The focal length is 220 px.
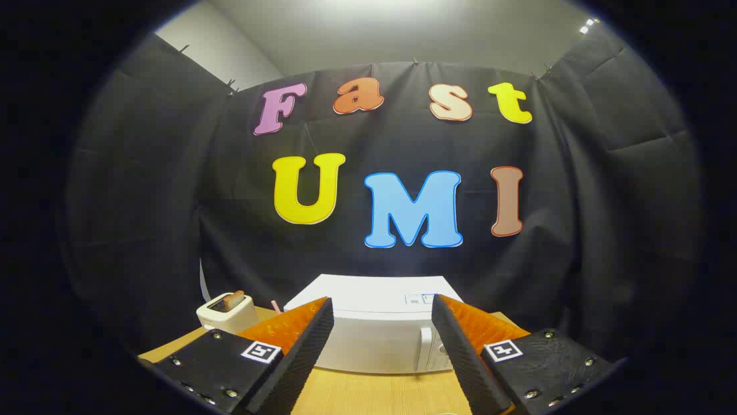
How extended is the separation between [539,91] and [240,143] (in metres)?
1.549

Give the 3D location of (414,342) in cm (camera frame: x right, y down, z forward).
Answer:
(8.8, 31.7, 35.4)

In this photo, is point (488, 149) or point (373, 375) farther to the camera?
point (488, 149)

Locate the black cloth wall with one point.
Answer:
(153, 231)

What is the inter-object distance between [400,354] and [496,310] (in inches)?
21.27

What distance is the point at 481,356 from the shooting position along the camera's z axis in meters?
0.064

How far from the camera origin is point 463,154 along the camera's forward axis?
727 millimetres

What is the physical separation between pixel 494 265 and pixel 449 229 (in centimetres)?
24.2

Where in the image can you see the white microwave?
(372, 327)

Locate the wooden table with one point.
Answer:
(366, 400)

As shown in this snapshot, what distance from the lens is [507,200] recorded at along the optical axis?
0.683 metres

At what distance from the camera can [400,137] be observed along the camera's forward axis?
779 millimetres

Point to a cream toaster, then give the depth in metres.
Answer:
[226, 312], 0.449 metres

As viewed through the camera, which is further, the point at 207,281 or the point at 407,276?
the point at 207,281

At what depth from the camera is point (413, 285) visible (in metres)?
0.564

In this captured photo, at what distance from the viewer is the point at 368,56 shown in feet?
5.316

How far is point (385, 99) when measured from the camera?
82.1 cm

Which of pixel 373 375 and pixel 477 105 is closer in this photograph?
pixel 373 375

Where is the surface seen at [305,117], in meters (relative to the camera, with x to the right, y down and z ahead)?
(-0.287, -0.462, 0.870)

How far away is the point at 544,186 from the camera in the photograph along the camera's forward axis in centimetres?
65.5

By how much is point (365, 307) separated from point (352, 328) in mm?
68
